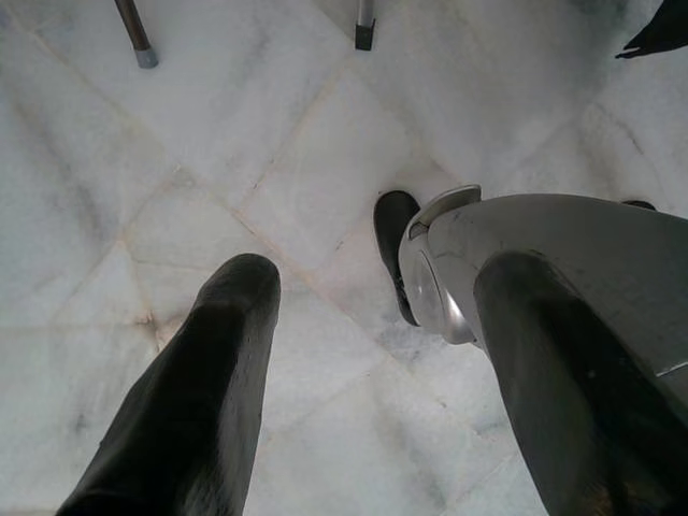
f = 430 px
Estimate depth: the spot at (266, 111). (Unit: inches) 23 in.
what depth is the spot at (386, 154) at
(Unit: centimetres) 58 cm.
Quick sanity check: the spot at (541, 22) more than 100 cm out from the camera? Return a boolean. False
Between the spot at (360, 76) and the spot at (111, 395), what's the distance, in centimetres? 60 cm.
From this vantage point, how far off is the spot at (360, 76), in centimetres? 57 cm.
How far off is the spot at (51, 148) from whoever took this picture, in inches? 23 in.
